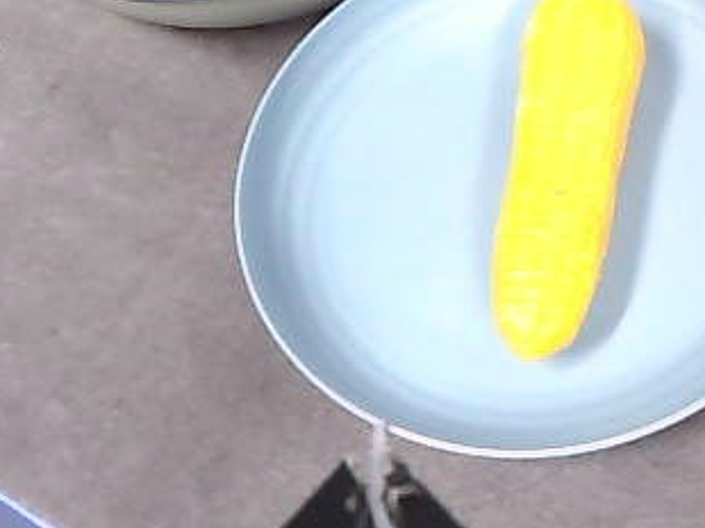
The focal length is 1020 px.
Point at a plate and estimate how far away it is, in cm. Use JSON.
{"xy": [371, 165], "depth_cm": 37.6}
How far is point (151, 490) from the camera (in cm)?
34.9
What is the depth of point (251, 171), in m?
0.368
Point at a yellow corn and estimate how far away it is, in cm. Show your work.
Location: (585, 33)
Opposite edges: (510, 165), (618, 181)
Span in pixels = sqrt((618 - 510)^2 + (181 - 165)^2) = 109 px
Actual span ≈ 3.5 cm
Distance = focal length * actual span / span in pixels = 1020 * 3.5 / 109 = 32.8 cm
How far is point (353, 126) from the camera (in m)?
0.384
